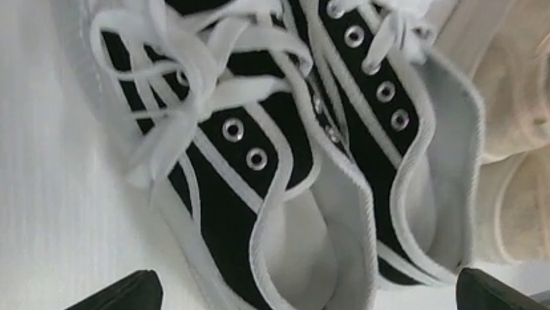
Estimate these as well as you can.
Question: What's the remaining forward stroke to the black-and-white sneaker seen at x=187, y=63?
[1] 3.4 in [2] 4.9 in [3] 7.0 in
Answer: [1]

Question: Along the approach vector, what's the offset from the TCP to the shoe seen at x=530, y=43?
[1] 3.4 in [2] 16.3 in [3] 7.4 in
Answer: [3]

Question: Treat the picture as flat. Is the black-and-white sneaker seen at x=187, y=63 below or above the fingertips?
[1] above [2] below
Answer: [1]

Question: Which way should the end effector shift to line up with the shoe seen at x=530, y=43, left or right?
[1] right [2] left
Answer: [1]

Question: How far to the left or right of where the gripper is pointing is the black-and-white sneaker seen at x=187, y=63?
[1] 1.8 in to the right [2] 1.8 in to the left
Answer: [2]

